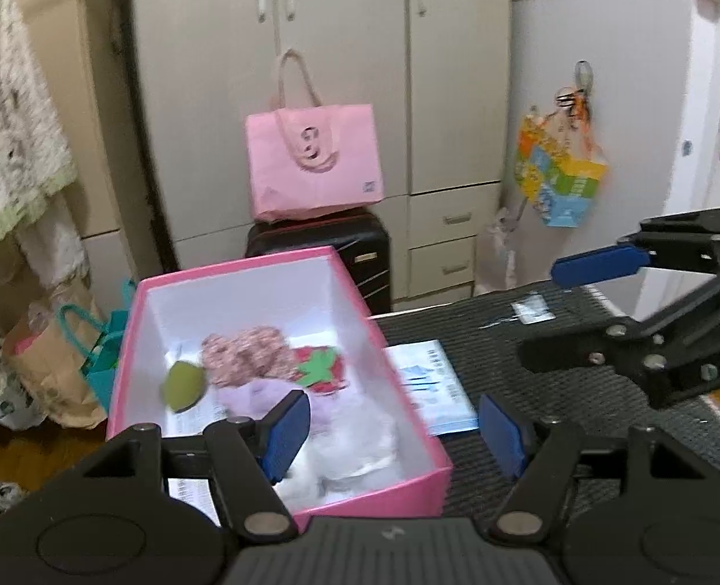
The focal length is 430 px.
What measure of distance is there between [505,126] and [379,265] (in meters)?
0.649

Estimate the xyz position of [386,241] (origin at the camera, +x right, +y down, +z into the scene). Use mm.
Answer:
(66, -127, 1067)

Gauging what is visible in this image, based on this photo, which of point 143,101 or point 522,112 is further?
point 522,112

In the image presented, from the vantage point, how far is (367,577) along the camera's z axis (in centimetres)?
4.7

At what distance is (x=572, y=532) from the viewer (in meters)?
0.050

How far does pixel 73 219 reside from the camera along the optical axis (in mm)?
1061

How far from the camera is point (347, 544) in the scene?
0.176 feet

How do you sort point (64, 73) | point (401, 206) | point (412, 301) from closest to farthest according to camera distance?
point (64, 73) → point (401, 206) → point (412, 301)

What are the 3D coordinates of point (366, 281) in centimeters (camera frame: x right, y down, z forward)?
(1.5, -2.7, 109.2)

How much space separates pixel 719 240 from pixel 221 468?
0.735ft

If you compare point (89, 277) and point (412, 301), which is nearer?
point (89, 277)

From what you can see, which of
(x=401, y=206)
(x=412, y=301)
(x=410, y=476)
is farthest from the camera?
(x=412, y=301)

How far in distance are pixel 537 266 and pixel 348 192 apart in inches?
25.99

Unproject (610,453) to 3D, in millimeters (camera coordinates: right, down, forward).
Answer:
(55, 36, 79)

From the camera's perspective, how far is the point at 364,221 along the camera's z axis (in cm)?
107.7

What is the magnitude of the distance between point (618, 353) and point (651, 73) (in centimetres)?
89.4

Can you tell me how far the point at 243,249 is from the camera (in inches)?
46.73

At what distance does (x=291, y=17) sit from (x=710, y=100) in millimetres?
987

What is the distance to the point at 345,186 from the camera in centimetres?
103.0

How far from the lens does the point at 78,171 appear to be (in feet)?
3.270

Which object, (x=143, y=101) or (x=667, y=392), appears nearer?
(x=667, y=392)

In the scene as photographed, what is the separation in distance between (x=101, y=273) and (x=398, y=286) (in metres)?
0.979

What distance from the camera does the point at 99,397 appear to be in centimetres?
91.2
